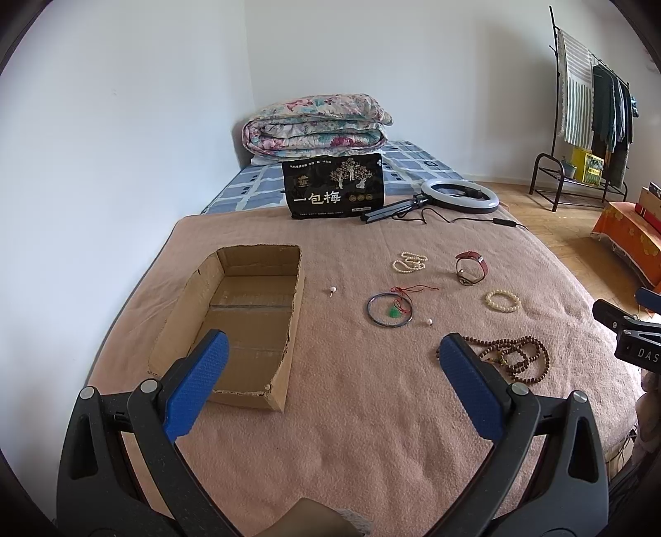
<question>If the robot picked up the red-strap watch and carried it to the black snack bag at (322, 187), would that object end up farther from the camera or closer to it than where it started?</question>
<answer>farther</answer>
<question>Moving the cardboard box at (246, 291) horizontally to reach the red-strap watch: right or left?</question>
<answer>right</answer>
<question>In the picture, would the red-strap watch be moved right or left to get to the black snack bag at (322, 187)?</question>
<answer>left</answer>
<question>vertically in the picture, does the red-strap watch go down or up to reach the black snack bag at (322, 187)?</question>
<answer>up</answer>
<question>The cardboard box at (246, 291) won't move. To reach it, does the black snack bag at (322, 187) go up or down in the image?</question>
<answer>down</answer>
